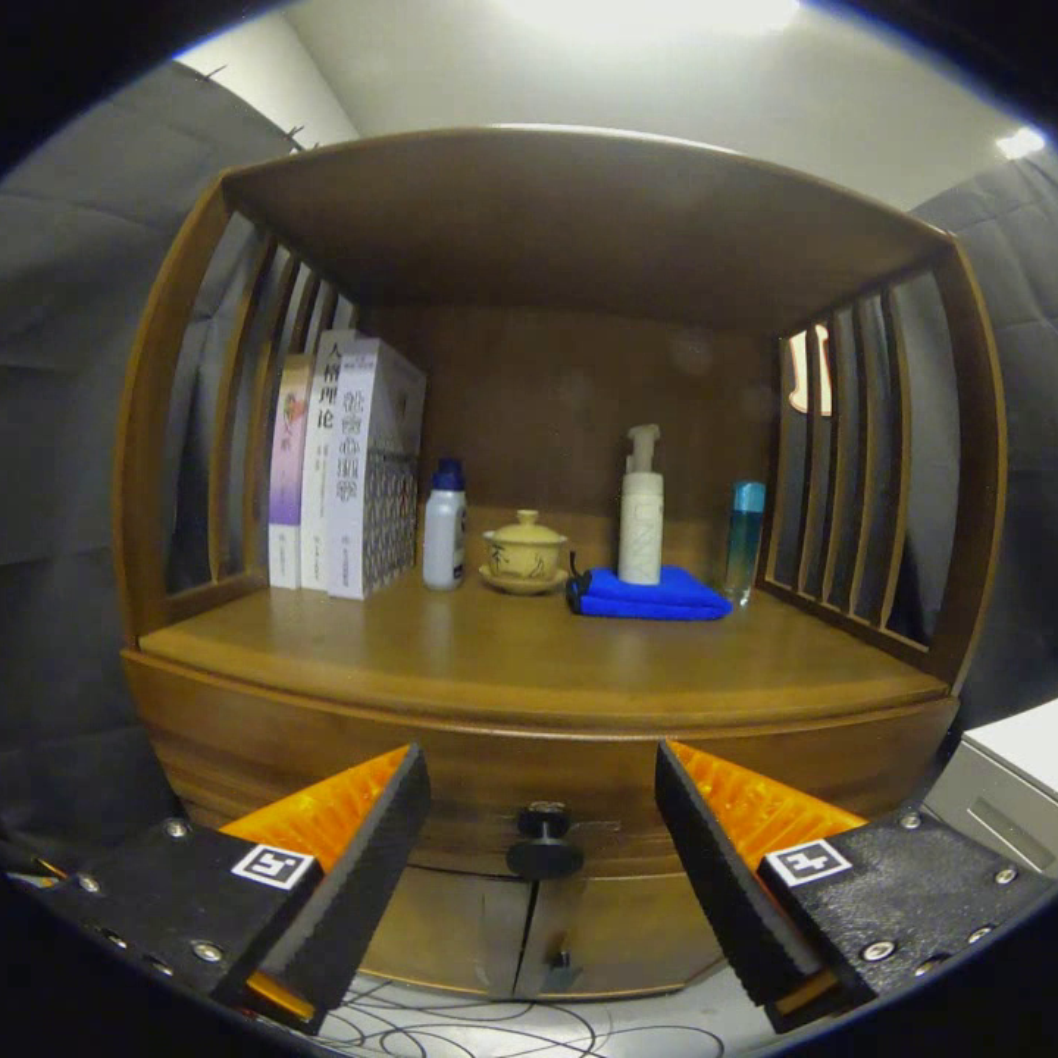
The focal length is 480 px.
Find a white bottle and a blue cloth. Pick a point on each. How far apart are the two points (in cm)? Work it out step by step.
White bottle: at (443, 545), depth ≈ 43.4 cm
Blue cloth: at (672, 600), depth ≈ 40.6 cm
Difference in the image plane ≈ 21.1 cm
Depth difference = 43.4 - 40.6 = 2.8 cm
Total distance = √(difference in the image plane² + depth difference²) = √(21.1² + 2.8²) = 21.3 cm
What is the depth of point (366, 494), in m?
0.381
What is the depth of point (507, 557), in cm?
44.2
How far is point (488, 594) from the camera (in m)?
0.446
